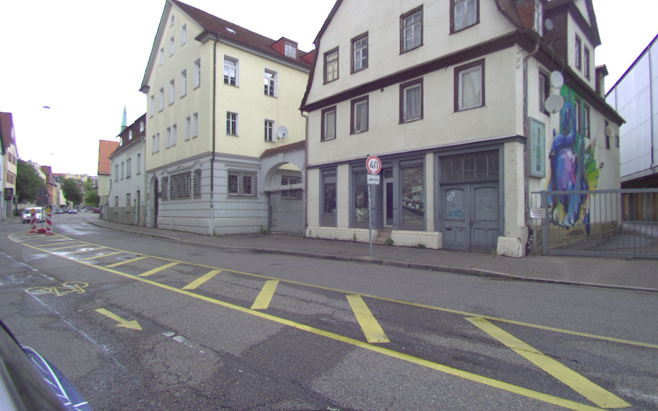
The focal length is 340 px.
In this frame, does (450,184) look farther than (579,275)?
Yes

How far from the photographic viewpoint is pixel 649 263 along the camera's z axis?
8854 millimetres

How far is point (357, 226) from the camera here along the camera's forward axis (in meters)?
15.2

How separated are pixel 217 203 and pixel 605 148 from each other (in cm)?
2111

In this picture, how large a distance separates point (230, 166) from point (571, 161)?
54.5ft

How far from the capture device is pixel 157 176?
25.6 meters

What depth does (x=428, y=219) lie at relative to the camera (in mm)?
12676

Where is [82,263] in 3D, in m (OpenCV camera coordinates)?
(-6.81, 1.62, 9.66)

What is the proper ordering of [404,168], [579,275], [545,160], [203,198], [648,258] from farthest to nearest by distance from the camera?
[203,198]
[404,168]
[545,160]
[648,258]
[579,275]

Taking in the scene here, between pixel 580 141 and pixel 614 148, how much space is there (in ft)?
23.4

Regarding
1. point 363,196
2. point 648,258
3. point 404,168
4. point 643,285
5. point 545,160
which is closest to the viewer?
point 643,285

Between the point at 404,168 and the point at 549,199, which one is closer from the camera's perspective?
the point at 549,199

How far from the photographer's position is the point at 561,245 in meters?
10.4

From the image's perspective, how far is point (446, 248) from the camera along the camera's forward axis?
1235 centimetres

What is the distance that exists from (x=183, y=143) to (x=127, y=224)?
1520 centimetres

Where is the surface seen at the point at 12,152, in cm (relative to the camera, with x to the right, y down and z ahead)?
(-4367, -710, 4793)

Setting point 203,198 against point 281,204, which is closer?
point 203,198

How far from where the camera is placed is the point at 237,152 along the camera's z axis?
19951 millimetres

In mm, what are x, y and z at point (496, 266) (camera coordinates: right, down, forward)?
(4495, 1579, 8903)

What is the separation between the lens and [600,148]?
57.2ft

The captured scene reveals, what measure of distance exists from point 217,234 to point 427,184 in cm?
1192

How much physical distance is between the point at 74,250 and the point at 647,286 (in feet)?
55.9

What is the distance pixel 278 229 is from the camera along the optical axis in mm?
21958
